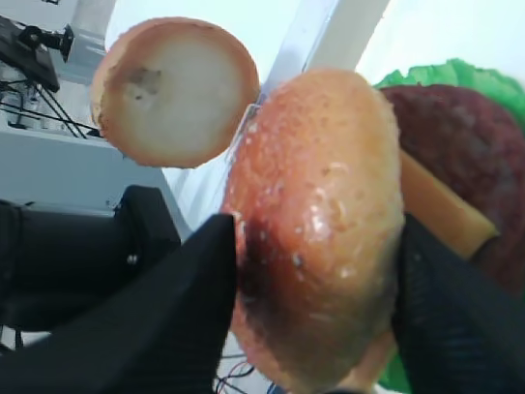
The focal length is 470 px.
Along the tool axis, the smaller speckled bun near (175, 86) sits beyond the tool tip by 16.0 centimetres.
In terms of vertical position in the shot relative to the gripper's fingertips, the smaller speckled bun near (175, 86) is further up.
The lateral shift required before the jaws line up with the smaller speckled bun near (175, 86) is 7.7 centimetres to the left.
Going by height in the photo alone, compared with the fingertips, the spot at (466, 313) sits lower.
